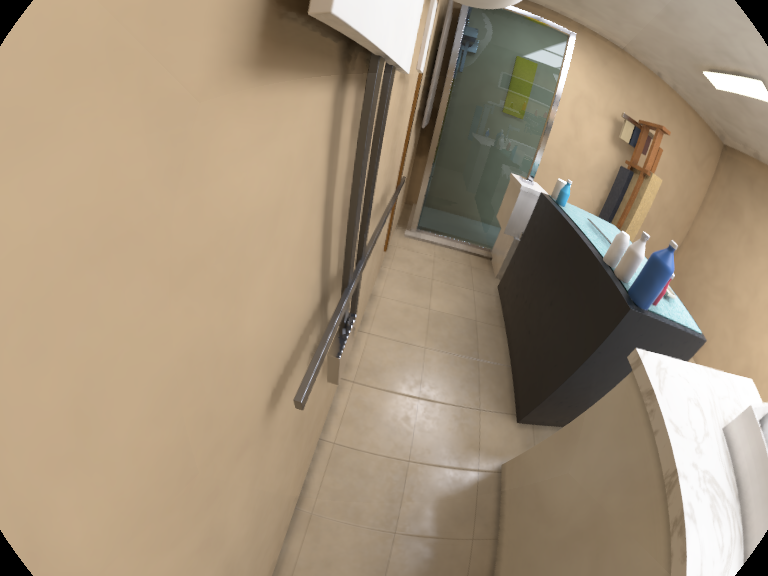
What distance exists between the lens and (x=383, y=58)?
30.9 cm

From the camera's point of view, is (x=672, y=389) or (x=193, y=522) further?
(x=672, y=389)

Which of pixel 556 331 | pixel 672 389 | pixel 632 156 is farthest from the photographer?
pixel 632 156

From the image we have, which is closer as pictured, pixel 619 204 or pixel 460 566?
pixel 460 566

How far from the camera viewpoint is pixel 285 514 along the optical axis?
0.640 metres

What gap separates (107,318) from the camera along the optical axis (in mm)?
103

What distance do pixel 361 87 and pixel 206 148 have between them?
41.2cm

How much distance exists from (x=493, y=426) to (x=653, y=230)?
11.939 ft

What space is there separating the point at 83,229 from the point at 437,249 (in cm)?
241.0

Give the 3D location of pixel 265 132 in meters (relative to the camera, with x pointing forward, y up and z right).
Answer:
(0.221, 0.152, -0.116)

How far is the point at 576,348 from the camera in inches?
36.25

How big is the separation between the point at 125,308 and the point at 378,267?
68.63 inches

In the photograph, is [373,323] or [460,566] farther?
[373,323]

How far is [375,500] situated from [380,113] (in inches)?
48.87

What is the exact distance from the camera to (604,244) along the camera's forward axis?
1.052 metres

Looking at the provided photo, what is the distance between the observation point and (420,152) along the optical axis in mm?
2661

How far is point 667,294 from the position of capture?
0.764m

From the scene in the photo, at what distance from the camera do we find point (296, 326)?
479 millimetres

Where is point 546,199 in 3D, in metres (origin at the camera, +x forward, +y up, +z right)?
(1.466, 0.563, 1.033)

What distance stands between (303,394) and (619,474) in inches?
31.42

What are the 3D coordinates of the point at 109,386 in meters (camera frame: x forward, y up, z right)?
(0.104, -0.063, -0.177)

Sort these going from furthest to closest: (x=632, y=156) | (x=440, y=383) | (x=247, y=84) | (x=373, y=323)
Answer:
(x=632, y=156)
(x=373, y=323)
(x=440, y=383)
(x=247, y=84)

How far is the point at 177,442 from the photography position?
17.6 centimetres
